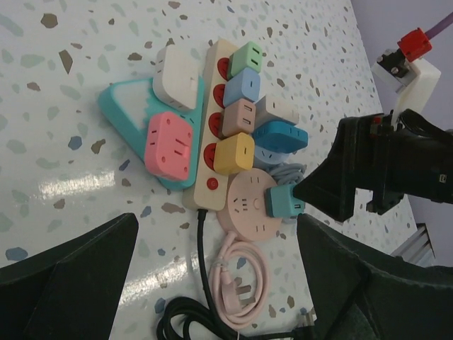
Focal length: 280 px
Relative to the round pink power hub, is the gripper on the right or the left in this photo?
1) right
2) left
=> 2
In the camera view, which horizontal direction from the gripper is the teal cube plug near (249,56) in?
1) left
2) right
=> 2
